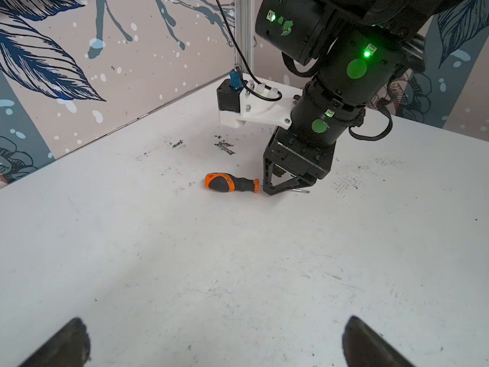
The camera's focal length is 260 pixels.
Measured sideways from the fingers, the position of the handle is 1.6 centimetres to the right.
